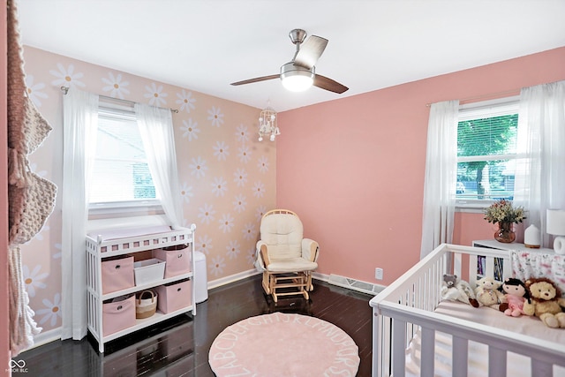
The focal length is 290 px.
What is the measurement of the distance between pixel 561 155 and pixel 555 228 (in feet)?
1.92

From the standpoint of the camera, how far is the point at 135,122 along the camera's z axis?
2.89 meters

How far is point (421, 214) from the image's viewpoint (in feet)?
9.82

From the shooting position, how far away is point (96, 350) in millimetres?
2244

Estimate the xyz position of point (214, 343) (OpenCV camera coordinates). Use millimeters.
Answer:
(-551, 1252, 2350)

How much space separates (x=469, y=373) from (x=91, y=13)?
286 centimetres

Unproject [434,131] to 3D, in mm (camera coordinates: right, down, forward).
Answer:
(1476, -556, 2826)

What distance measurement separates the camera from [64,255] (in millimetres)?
2408

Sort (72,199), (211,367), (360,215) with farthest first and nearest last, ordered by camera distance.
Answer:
(360,215), (72,199), (211,367)

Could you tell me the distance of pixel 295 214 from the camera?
3873 mm

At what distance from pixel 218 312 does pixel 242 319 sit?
0.30 meters

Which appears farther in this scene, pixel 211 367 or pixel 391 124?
pixel 391 124

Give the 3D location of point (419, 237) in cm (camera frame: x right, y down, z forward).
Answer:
(141, 50, 300)

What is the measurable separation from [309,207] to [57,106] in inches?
114

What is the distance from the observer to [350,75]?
9.37 feet

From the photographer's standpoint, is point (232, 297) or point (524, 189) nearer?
point (524, 189)

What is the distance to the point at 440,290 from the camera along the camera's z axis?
2.22m

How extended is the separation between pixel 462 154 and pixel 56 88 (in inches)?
143

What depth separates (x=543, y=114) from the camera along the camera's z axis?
7.52 ft

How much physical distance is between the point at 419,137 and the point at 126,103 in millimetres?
2923

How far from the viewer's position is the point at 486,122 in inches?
105

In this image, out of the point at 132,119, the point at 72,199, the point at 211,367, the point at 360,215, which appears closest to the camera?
the point at 211,367
